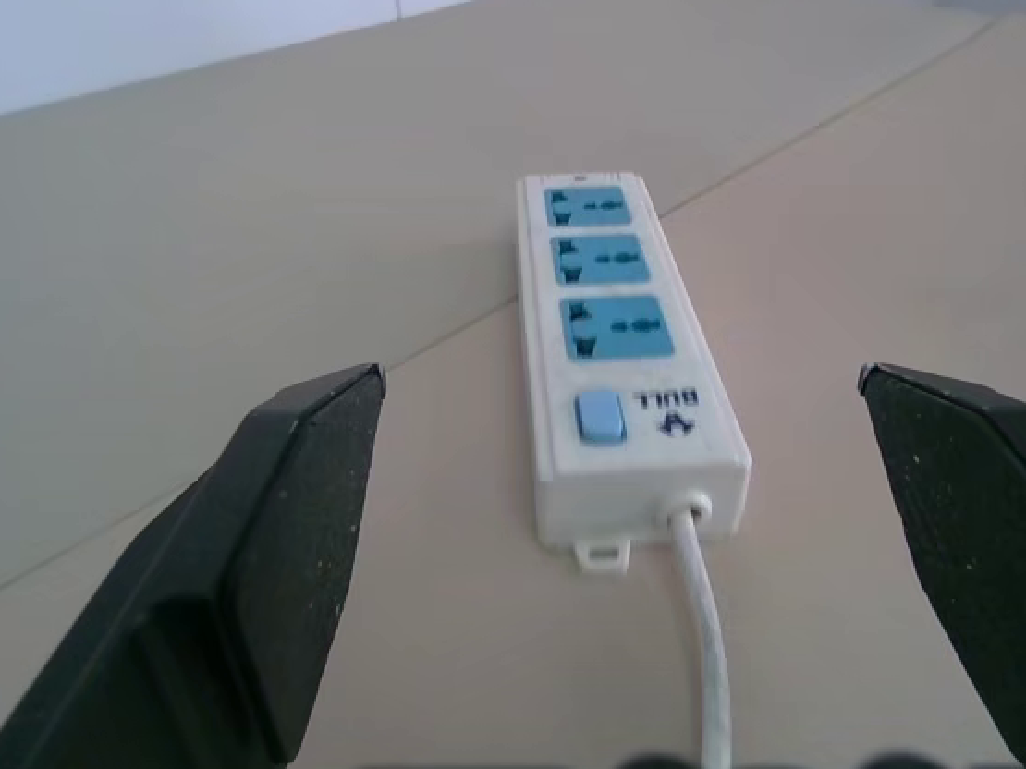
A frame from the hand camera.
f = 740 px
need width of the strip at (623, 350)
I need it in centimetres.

5.5 centimetres.

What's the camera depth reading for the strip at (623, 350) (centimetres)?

22.3 centimetres.

